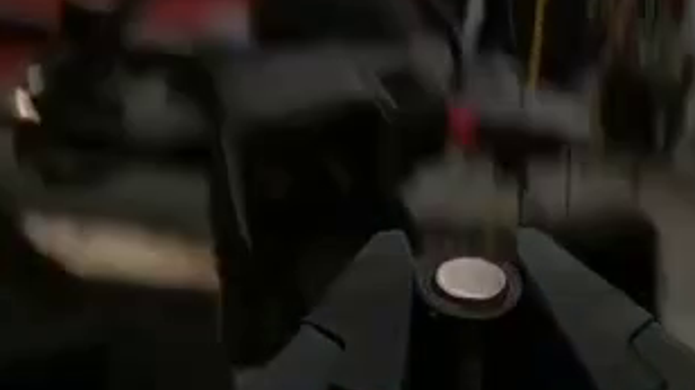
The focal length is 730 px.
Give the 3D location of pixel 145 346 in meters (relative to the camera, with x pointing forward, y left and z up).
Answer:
(0.190, 0.051, -0.038)

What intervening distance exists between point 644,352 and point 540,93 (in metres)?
1.037

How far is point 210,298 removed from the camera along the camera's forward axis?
624 mm

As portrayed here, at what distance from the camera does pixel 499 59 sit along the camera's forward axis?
1.180m

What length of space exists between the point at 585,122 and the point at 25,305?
699 millimetres

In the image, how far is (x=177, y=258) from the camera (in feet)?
2.286

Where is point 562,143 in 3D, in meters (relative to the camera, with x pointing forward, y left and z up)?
(0.920, -0.275, 0.066)

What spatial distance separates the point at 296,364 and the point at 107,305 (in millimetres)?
547

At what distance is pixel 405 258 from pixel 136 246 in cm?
65.4

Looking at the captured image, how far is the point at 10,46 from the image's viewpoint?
2.363m

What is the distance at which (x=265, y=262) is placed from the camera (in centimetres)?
21.7

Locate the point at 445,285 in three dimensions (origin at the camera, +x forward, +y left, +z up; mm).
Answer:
(88, -12, -11)

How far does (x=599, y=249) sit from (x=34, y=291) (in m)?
0.488

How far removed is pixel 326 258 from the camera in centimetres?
21.9

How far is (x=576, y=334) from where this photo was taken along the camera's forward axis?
72mm

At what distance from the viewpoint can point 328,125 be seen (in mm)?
209

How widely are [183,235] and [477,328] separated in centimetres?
69.8

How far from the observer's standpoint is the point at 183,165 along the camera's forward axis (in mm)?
874
